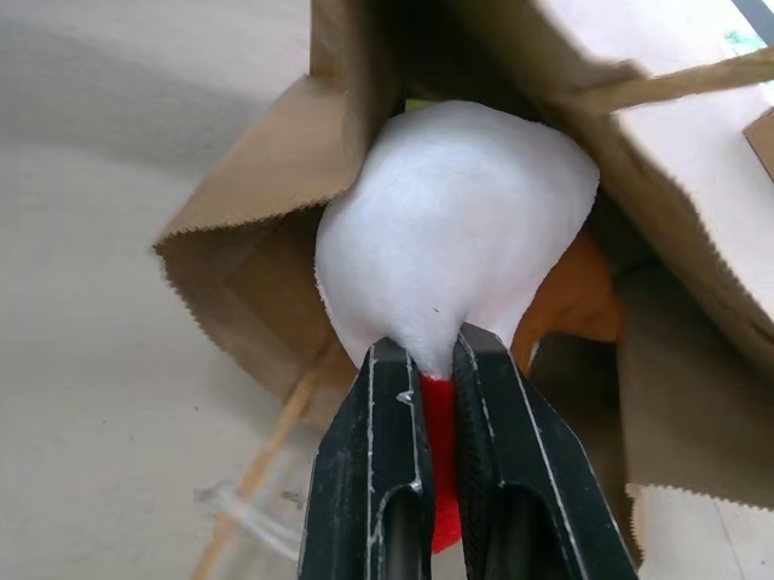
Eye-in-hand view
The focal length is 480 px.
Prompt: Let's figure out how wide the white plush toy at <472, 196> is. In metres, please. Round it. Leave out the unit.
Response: 0.05

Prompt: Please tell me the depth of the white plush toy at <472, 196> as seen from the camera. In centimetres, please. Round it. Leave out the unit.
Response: 9

